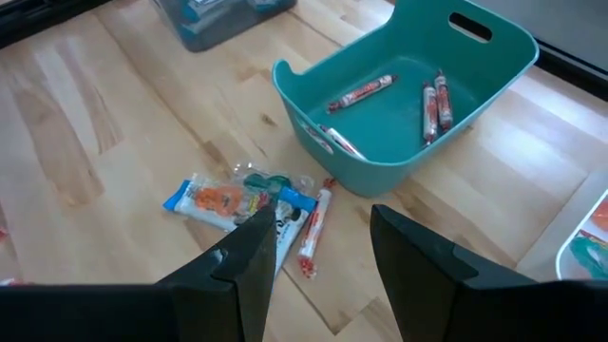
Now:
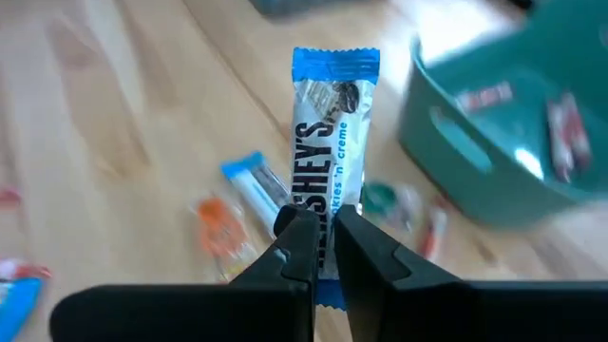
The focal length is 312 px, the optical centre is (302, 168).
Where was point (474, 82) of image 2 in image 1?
[361, 76]
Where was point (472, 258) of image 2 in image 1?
[353, 223]
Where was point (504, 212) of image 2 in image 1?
[361, 184]
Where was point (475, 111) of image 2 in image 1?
[363, 101]
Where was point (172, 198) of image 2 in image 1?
[122, 215]
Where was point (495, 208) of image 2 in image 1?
[354, 182]
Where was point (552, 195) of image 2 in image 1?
[366, 168]
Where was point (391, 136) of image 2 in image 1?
[292, 134]
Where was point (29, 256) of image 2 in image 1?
[20, 275]
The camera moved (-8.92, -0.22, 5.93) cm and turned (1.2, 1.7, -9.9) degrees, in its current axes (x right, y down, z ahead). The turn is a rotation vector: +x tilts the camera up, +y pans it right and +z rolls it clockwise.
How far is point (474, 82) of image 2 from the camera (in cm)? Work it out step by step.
Same point in image 1: (361, 76)
Lens distortion: small
Without the rotation = (361, 76) rotated by (-1.2, -1.7, 9.9) degrees = (365, 94)
Shift in x = 365 - 474 = -109 px
Pixels from centre = 365 - 302 = 63 px
Depth = (focal length * move right - pixels from centre * move ahead) / shift = (312 * (-8.92) - 63 * 5.93) / (-109) = (-2783.04 - 373.59) / (-109) = -3156.63 / (-109) = 29.0 cm
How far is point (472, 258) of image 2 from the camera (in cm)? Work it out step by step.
Same point in image 1: (353, 223)
Lens distortion: small
Without the rotation = (353, 223) rotated by (-1.2, -1.7, 9.9) degrees = (333, 237)
Shift in x = 333 - 472 = -139 px
Pixels from centre = 333 - 302 = 31 px
Depth = (focal length * move right - pixels from centre * move ahead) / shift = (312 * (-8.92) - 31 * 5.93) / (-139) = (-2783.04 - 183.83) / (-139) = -2966.87 / (-139) = 21.3 cm
